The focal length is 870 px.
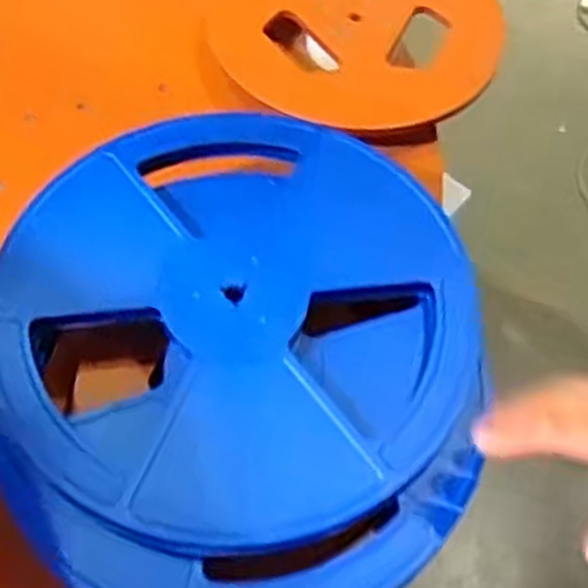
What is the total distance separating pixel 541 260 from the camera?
4.630 ft

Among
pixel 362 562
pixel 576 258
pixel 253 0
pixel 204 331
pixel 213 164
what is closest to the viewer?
pixel 362 562

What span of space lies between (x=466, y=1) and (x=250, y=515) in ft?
1.77

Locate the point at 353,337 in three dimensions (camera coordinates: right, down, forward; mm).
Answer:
(40, 29, 585)

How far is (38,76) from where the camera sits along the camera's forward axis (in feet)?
2.64

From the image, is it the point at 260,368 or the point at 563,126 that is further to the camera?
the point at 563,126

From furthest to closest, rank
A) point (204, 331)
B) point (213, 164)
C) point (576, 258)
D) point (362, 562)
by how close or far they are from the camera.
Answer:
point (576, 258) > point (213, 164) > point (204, 331) > point (362, 562)

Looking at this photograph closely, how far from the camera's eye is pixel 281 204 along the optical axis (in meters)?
0.65

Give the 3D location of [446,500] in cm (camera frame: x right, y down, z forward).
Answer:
(9.3, 12.5, 53.7)

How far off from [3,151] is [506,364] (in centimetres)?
74.0

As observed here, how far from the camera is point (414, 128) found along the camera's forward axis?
0.75 metres

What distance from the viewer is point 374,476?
51.7 cm

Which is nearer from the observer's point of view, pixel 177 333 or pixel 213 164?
pixel 177 333

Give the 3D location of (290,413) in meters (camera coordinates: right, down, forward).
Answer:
(-0.002, 0.074, 0.547)

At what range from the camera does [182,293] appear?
58.5cm

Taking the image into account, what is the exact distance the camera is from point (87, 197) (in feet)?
2.03

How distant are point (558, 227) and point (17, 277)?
1054mm

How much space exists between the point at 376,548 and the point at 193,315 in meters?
0.19

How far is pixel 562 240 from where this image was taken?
55.87 inches

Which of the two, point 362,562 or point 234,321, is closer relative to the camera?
point 362,562

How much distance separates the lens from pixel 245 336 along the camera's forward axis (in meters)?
0.57

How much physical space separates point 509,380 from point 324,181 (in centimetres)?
64.3

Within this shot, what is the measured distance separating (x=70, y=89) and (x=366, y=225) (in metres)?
0.34
